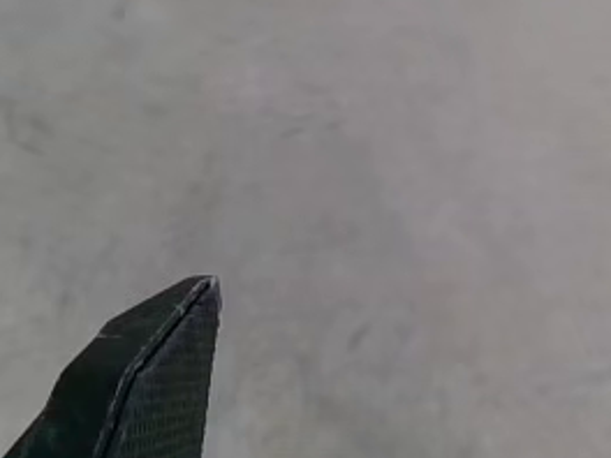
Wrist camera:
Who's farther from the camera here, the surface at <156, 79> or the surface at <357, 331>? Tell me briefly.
That would be the surface at <156, 79>.
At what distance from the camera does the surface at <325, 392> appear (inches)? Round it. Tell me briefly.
Approximately 7 inches.
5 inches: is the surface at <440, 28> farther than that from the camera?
Yes.
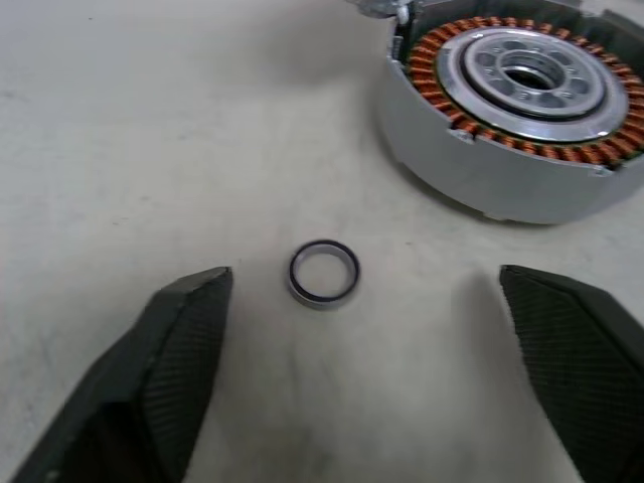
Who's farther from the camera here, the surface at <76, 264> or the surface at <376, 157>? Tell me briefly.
That would be the surface at <376, 157>.
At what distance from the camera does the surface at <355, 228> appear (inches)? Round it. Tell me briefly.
Approximately 5 inches.
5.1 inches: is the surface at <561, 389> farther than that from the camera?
No.
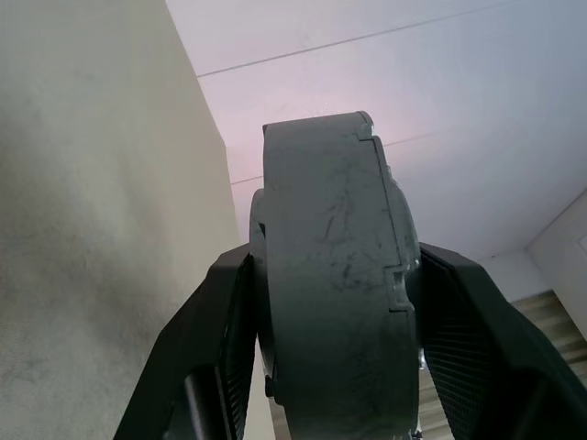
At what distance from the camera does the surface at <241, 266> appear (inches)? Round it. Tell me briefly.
Approximately 3 inches.
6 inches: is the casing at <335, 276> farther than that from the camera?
No.
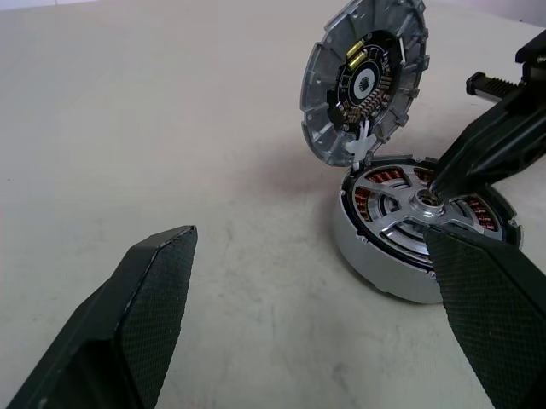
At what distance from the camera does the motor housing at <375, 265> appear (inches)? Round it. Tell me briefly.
Approximately 6 inches.
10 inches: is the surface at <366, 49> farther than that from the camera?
No.
